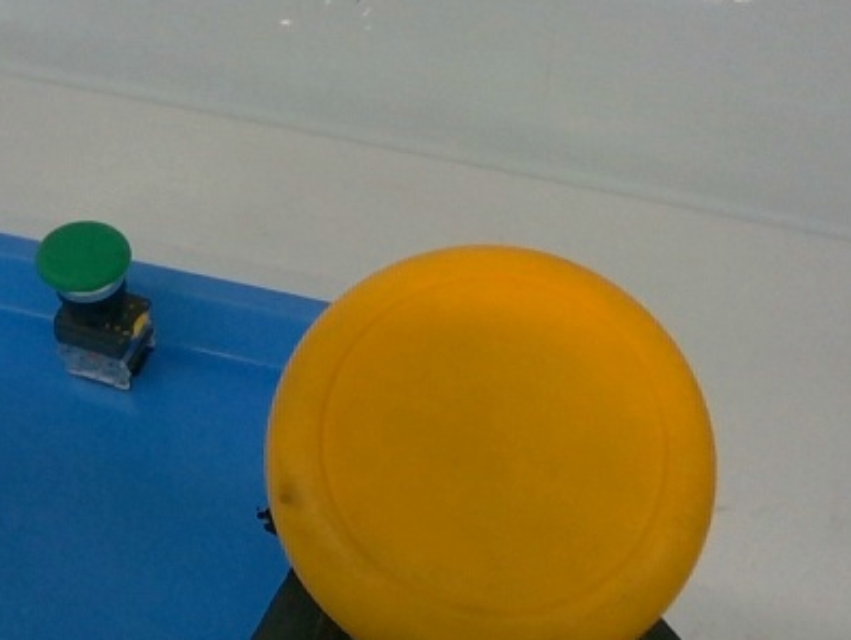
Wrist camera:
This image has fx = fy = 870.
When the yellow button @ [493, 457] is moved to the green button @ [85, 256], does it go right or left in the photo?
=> left
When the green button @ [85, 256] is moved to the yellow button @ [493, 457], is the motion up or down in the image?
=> down
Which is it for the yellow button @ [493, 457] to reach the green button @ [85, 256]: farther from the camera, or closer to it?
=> farther
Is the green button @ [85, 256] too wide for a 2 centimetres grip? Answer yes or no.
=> yes
